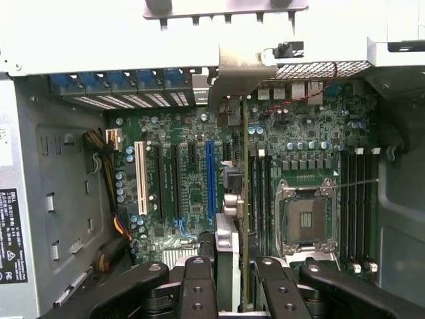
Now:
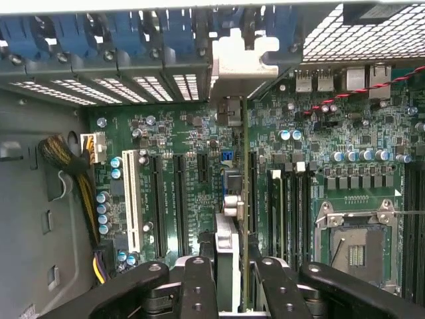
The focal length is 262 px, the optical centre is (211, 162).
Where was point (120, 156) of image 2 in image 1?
[133, 145]
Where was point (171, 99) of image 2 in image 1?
[169, 105]
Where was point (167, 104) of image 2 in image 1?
[166, 108]
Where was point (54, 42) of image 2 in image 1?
[102, 76]
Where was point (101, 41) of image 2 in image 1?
[128, 75]
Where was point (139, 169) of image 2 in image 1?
[146, 155]
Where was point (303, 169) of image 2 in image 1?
[263, 155]
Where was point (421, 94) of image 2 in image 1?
[351, 101]
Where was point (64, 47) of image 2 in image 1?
[108, 79]
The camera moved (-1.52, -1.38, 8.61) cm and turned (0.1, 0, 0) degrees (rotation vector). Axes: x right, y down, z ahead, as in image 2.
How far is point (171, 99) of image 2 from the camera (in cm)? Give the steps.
In image 1: (169, 105)
Lens distortion: small
Corrected for the turn = (169, 105) rotated by (-0.1, 0, 0) degrees = (169, 105)
Disparity in y = 105 - 99 = 6 px, too small to triangulate
Depth by eye ~ 20.3 cm
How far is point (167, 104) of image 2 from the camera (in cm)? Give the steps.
In image 1: (166, 108)
Lens distortion: small
Corrected for the turn = (166, 108) rotated by (-0.1, 0, 0) degrees = (166, 108)
Disparity in y = 108 - 104 = 4 px, too small to triangulate
Depth by eye ~ 22.4 cm
